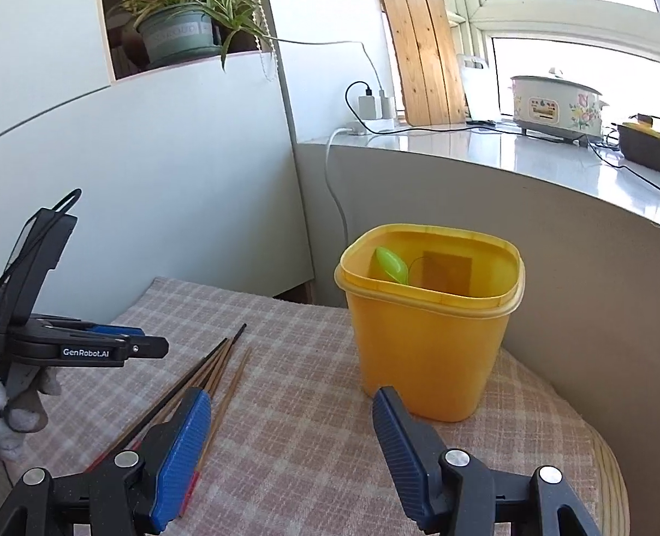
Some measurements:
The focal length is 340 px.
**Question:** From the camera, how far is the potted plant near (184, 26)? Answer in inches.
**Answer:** 17.1 in.

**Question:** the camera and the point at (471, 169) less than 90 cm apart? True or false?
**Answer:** True.

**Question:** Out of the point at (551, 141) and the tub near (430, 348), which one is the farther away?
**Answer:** The point at (551, 141).

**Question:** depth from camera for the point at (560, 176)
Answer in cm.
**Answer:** 30.6 cm.

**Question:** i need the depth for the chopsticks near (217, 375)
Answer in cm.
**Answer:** 34.3 cm.

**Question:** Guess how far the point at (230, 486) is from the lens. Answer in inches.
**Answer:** 8.9 in.

